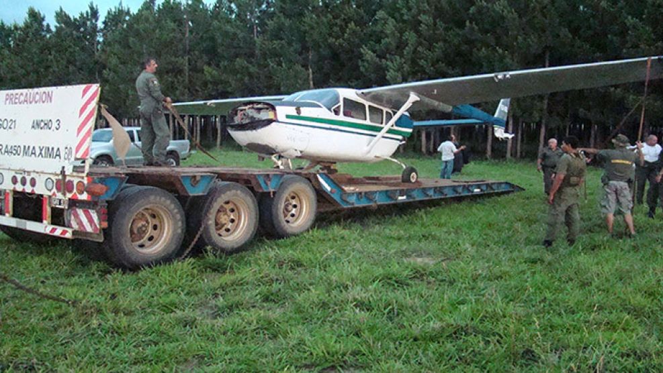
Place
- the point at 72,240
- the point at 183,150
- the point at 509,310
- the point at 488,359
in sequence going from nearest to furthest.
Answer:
the point at 488,359, the point at 509,310, the point at 72,240, the point at 183,150

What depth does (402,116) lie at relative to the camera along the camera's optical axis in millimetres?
12258

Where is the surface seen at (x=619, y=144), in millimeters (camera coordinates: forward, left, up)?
(8336, -4556, 658)

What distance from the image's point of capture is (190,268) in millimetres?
6027

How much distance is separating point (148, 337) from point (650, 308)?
4422 millimetres

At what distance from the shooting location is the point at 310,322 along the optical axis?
4.57m

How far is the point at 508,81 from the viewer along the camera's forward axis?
1121cm

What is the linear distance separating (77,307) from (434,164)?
22.6 meters

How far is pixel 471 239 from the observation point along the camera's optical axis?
315 inches

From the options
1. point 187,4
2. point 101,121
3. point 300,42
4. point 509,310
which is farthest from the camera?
point 187,4

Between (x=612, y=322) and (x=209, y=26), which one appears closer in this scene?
(x=612, y=322)

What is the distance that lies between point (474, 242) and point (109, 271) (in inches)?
197

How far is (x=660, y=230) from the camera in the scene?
877 centimetres

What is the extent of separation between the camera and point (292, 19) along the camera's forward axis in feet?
126

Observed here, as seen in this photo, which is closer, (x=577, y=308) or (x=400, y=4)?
(x=577, y=308)

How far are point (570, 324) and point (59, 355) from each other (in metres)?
4.05

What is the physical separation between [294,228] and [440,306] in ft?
12.0

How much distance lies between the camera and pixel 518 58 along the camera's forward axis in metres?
25.6

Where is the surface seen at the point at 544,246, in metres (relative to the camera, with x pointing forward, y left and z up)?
(7.46, -3.01, -0.86)

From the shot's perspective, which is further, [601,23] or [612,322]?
[601,23]

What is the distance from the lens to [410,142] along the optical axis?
3506cm

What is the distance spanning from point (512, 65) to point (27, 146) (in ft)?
75.4

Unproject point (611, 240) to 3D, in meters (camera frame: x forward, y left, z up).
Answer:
(7.85, -4.17, -0.81)
